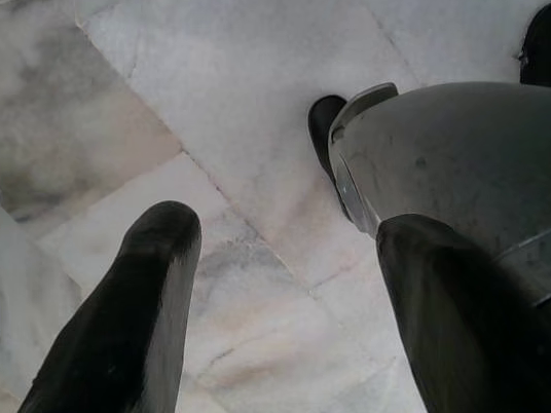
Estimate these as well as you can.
[INFO] farthest of pixel (442, 255) and pixel (357, 287): pixel (357, 287)
[INFO] d(pixel (357, 287), pixel (442, 255)): 23.6 in
[INFO] pixel (258, 164) observed depth: 24.0 in
